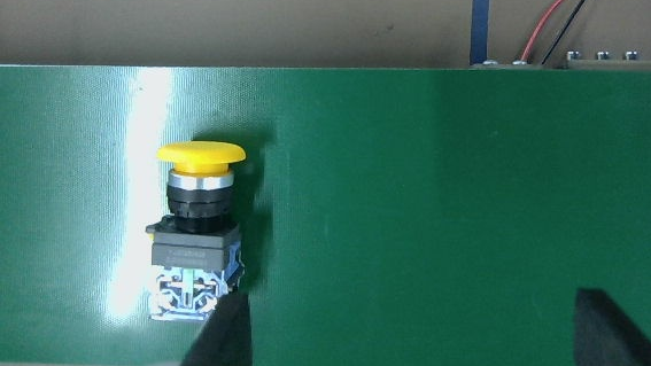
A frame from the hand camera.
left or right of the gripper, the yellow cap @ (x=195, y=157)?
Hmm, left.
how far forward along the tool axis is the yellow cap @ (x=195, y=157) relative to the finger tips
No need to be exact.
Approximately 9 centimetres.
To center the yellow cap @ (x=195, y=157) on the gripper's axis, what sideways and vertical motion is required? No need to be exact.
It's 9 centimetres to the left and 3 centimetres up.
